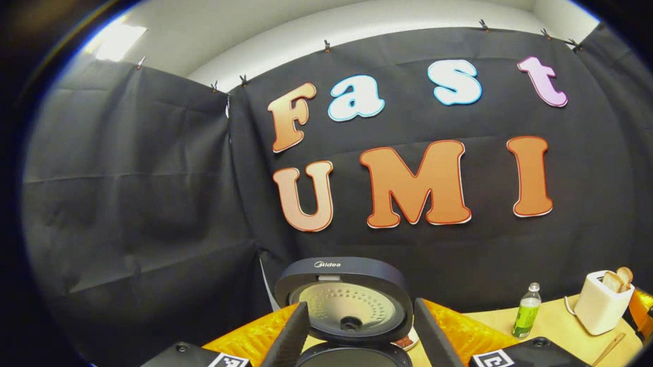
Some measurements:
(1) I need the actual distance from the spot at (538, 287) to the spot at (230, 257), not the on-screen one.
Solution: about 1159 millimeters
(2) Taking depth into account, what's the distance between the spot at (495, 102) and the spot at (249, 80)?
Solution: about 1271 millimeters
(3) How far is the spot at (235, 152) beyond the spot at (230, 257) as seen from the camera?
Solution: about 221 millimeters
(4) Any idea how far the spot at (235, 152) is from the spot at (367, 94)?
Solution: about 752 millimeters
